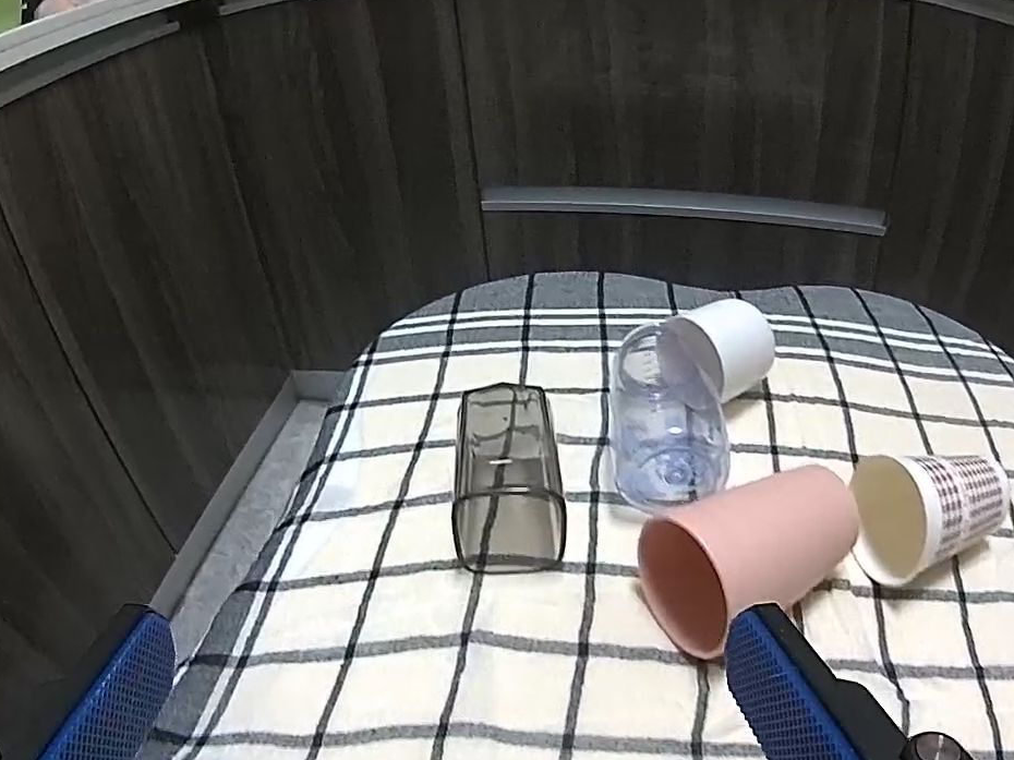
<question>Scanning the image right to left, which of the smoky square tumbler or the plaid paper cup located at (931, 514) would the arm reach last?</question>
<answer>The smoky square tumbler</answer>
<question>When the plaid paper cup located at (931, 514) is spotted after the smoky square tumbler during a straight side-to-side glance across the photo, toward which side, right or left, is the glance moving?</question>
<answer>Right</answer>
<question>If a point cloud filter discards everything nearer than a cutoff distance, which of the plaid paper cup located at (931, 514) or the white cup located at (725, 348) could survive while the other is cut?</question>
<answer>The white cup</answer>
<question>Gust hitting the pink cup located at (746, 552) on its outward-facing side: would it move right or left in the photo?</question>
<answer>Left</answer>
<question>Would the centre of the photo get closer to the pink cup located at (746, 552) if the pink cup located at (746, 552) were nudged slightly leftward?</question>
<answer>Yes</answer>
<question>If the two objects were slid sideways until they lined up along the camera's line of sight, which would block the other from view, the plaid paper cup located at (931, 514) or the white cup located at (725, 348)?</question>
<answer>The plaid paper cup</answer>
